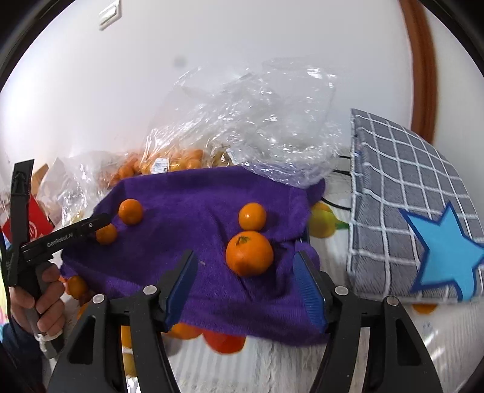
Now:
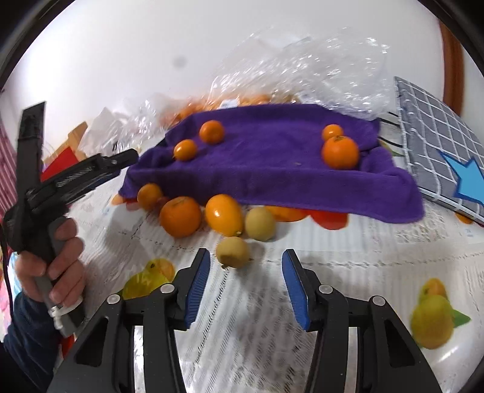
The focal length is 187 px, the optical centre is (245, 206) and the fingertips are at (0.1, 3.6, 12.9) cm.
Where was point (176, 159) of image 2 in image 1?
[99, 243]
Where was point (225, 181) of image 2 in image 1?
[129, 287]
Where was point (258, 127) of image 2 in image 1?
[181, 199]
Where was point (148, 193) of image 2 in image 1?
[73, 285]
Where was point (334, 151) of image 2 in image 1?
[236, 258]
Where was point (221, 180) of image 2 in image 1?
[126, 286]
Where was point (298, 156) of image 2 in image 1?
[207, 250]
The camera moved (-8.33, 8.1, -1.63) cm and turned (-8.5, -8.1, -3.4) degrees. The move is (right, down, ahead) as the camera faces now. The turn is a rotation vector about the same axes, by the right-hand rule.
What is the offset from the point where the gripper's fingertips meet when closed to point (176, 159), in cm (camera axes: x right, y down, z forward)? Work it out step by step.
Same point in image 1: (99, 243)
Lens distortion: too large to triangulate
Estimated depth ≈ 28.2 cm
Right of the camera ≈ -11.2 cm
Down from the camera ≈ -7.5 cm
Offset = (right, down, depth) - fingertips = (-11.2, -7.5, 28.2) - (0.1, 3.6, 12.9) = (-11.3, -11.1, 15.3) cm
Would closing now pinch that exact spot? no
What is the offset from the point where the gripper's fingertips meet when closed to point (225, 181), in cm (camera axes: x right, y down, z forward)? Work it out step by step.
Same point in image 1: (129, 287)
Lens distortion: too large to triangulate
Estimated depth ≈ 18.1 cm
Right of the camera = (x - centre x) × depth / focal length = (225 - 245) × 18.1 / 187 = -1.9 cm
Down from the camera = (y - centre y) × depth / focal length = (181 - 206) × 18.1 / 187 = -2.4 cm
Offset = (right, down, depth) - fingertips = (-1.9, -2.4, 18.1) - (0.1, 3.6, 12.9) = (-2.0, -6.0, 5.2) cm
Would closing now pinch that exact spot? no
